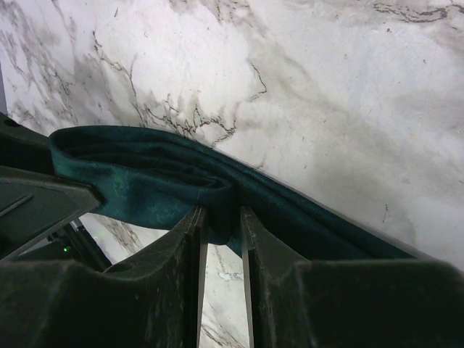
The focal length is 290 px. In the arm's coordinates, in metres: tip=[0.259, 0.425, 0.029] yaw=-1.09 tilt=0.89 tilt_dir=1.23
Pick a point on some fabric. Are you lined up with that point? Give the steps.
Fabric: at (152, 174)
Spot straight below the gripper: (223, 213)
Offset right in the image ≈ -0.030 m
Offset up in the image ≈ 0.021 m
Image right, in the arm's axes = (cos(yaw), sin(yaw)) = (cos(-1.09), sin(-1.09)) = (0.462, -0.887)
Image up, in the arm's axes = (-sin(yaw), cos(yaw)) = (0.887, 0.462)
Move = offset right · image right + offset up · image up = -0.030 · (0.462, -0.887) + 0.021 · (0.887, 0.462) = (0.005, 0.036) m
Target = tip + move = (0.259, 0.425) + (0.005, 0.036) = (0.264, 0.461) m
Length of the move = √(0.005² + 0.036²) = 0.036 m
Lined up (within 0.02 m)? 0.036 ≥ 0.02, so no
